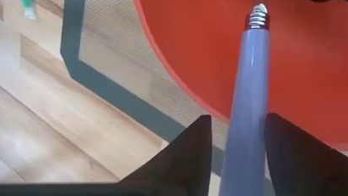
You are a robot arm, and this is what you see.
Q1. What lateral correction lines the TCP up with the spoon seen at <247, 93>? Give it in inches. Return JSON. Positive means left.
A1. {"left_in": -0.1}

Q2. Point the gripper at the spoon seen at <247, 93>: going by the camera picture, up or down? Return JSON.
A2. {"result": "up"}

Q3. Tell me the distance from the viewpoint to the spoon seen at <247, 93>. Give it in inches. Return JSON.
A3. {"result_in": 4.1}

